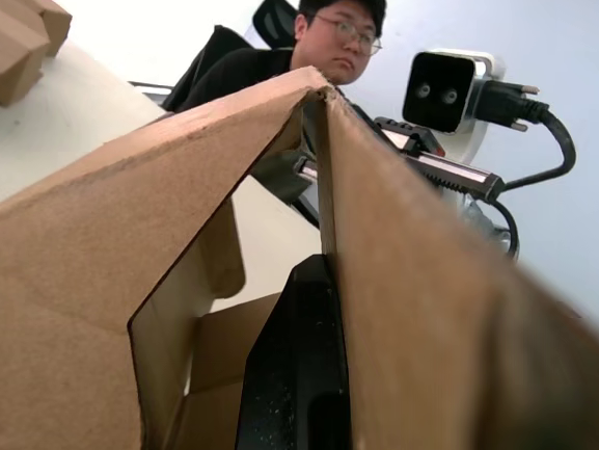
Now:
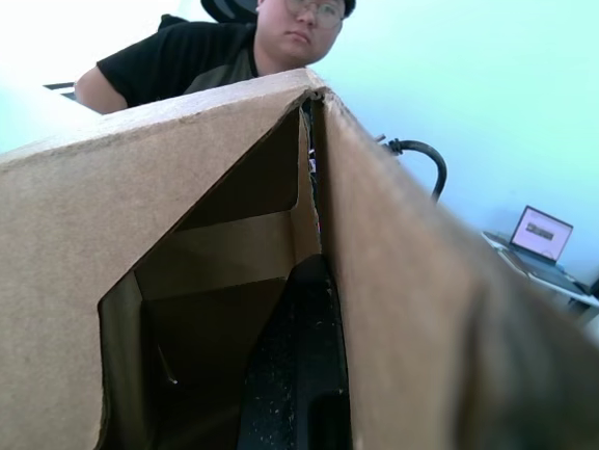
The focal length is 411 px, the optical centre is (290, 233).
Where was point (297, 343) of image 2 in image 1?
on the gripper
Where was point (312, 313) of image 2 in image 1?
on the gripper
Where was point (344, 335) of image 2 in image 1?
on the gripper
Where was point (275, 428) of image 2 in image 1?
on the gripper
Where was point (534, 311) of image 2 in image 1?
on the gripper
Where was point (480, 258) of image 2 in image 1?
on the gripper
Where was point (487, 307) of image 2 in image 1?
on the gripper
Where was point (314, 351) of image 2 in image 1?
on the gripper
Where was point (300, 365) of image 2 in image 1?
on the gripper
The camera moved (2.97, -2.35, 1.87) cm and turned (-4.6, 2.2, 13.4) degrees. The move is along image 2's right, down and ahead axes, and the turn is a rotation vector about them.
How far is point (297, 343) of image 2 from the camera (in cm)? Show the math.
Match in image 1: it moves with the camera, so can't triangulate
Depth by eye ~ 6.4 cm
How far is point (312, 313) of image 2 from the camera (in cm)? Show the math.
Match in image 1: it moves with the camera, so can't triangulate
Depth by eye ~ 6.8 cm
